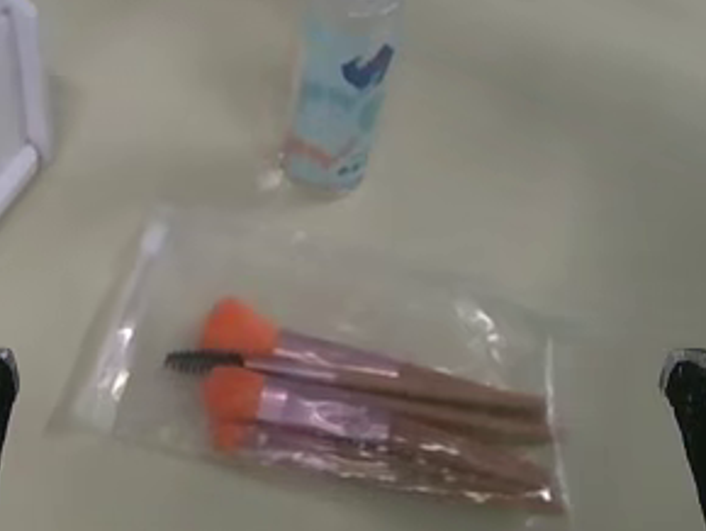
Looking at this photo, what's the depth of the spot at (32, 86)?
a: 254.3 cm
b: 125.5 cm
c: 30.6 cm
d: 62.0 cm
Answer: c
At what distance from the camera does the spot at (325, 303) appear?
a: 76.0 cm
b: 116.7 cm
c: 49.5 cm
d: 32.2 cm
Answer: d
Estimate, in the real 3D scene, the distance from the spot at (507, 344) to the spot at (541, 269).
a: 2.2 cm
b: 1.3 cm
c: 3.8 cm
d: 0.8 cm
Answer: c
